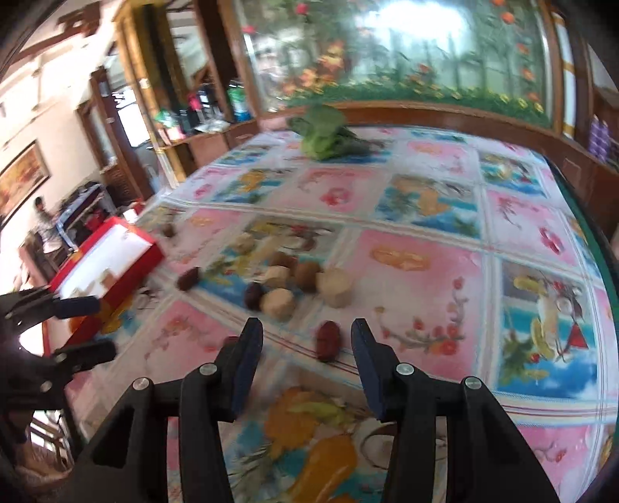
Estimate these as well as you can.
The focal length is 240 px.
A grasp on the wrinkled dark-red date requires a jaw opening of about 1.7cm.
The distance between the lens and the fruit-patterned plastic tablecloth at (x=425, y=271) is 18.6cm.
